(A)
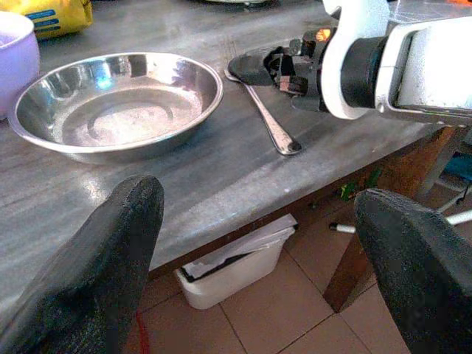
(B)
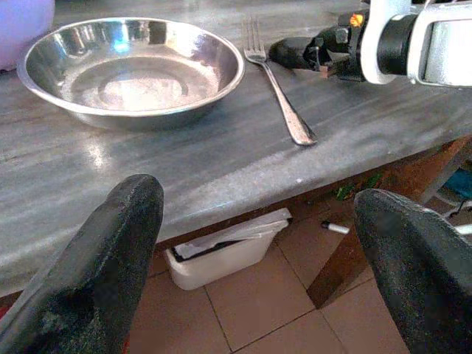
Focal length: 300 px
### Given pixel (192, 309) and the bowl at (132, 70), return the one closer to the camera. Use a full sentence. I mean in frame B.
Of pixel (192, 309) and the bowl at (132, 70), the lower depth value goes to the bowl at (132, 70).

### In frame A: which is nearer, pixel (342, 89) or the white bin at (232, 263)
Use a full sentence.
Between pixel (342, 89) and the white bin at (232, 263), the one that comes first in depth is pixel (342, 89).

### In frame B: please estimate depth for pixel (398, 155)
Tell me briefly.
The distance between the lens and pixel (398, 155) is 24.4 cm.

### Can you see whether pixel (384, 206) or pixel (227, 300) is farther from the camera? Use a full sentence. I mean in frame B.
Of the pair pixel (384, 206) and pixel (227, 300), the one farther out is pixel (227, 300).

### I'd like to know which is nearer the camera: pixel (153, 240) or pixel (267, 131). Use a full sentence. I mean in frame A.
Comparing how far pixel (153, 240) and pixel (267, 131) are from the camera, the nearer is pixel (153, 240).

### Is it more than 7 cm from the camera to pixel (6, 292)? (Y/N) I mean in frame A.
Y

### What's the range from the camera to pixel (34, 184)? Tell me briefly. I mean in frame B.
Measured from the camera, pixel (34, 184) is 16.9 cm away.

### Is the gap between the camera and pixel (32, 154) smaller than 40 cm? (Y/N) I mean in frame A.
Y

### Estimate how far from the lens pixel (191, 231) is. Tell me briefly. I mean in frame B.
The camera sees pixel (191, 231) at a depth of 18.1 cm.

